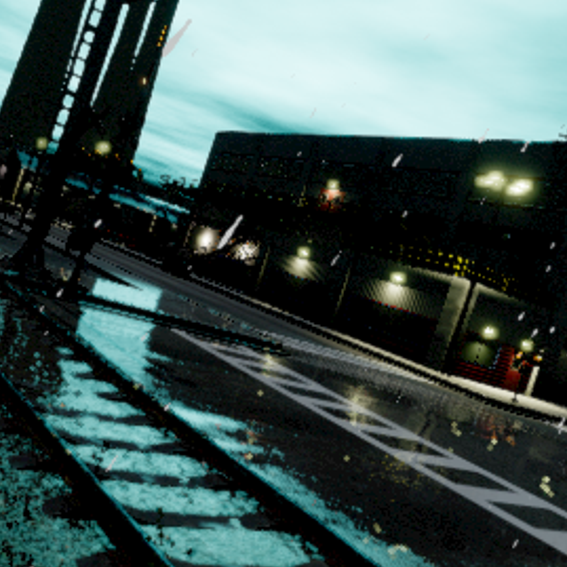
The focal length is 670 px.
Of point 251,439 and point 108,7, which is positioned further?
point 108,7

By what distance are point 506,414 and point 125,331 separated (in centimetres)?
1845

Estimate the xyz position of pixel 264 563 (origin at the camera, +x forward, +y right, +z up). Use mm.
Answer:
(5599, -205, -2216)

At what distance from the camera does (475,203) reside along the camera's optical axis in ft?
155

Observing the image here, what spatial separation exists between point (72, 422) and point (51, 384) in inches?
53.8

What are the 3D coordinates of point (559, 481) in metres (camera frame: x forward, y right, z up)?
(16.58, 5.83, -4.28)

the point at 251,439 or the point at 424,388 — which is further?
the point at 424,388

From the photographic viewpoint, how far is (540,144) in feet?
147

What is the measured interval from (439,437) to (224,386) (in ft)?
19.5

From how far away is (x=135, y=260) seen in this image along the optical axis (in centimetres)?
5217

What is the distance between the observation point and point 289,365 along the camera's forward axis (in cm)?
2015

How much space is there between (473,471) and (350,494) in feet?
18.2

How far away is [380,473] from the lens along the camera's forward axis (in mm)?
11007

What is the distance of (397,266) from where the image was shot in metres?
40.0

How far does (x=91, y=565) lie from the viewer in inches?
172

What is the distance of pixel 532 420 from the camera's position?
3004 cm

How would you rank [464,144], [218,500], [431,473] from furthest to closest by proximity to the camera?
[464,144] > [431,473] > [218,500]

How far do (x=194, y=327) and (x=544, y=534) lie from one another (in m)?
11.4

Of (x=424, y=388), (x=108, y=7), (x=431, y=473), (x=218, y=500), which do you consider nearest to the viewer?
(x=218, y=500)

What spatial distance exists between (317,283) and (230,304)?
26.9 ft

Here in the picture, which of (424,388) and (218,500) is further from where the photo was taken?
(424,388)

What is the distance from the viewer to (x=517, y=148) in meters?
45.8

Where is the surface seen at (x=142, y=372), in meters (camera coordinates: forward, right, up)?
(11.90, -2.58, -1.57)
